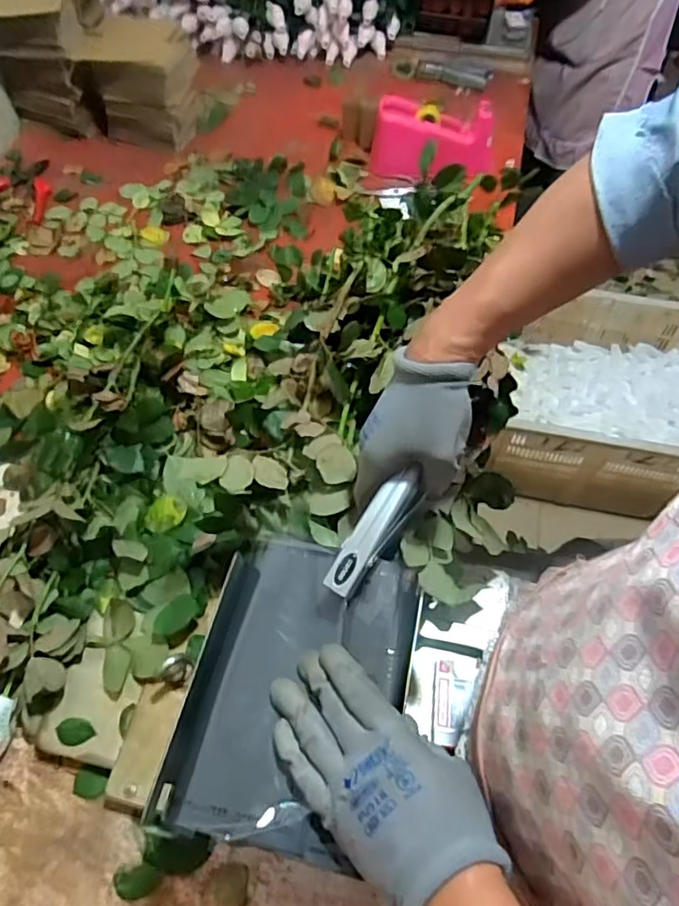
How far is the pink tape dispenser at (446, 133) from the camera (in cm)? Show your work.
Edges: (372, 140), (492, 140)
Actual size ≈ 20.8 cm
Size in pixels = 492 - 372 = 120 px
Focal length ≈ 590 px
Distance from the camera = focal length · actual size / size in pixels = 590 · 20.8 / 120 = 102.3 cm
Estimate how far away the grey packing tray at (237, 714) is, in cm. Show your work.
Edges: (332, 551), (243, 844)
Actual size ≈ 22.9 cm
Size in pixels = √((332 - 243)² + (844 - 551)²) = 306 px
Distance from the camera = focal length · actual size / size in pixels = 590 · 22.9 / 306 = 44.2 cm
